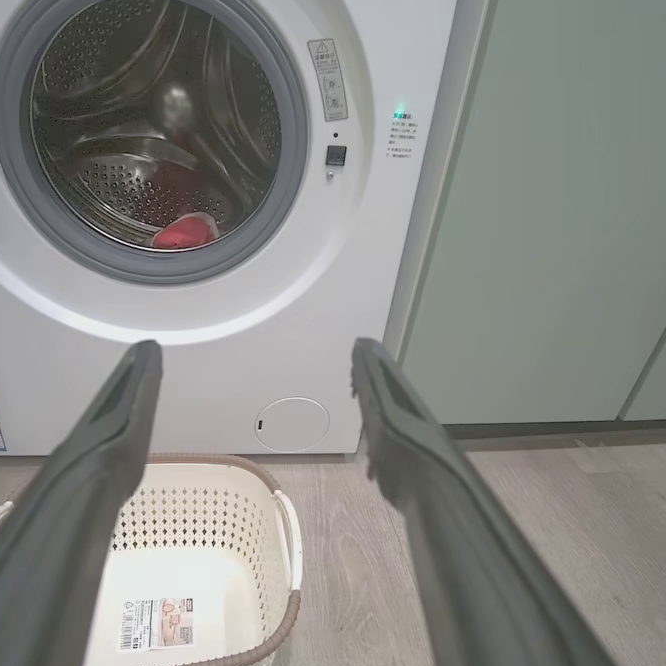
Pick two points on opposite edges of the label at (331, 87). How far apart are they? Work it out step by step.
True span ≈ 8.3 cm
Opposite edges: (320, 39), (339, 119)
Span in the image = √((339 − 320)² + (119 − 39)²) = 82 px
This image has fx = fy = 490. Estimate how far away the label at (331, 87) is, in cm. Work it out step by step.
Depth = focal length × true span / span in the image = 490 × 8.3 / 82 = 49.6 cm
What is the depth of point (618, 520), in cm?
75.0
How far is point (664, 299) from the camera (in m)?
0.719
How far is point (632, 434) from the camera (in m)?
0.937
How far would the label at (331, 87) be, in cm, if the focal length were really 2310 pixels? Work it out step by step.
Depth = focal length × true span / span in the image = 2310 × 8.3 / 82 = 233.8 cm
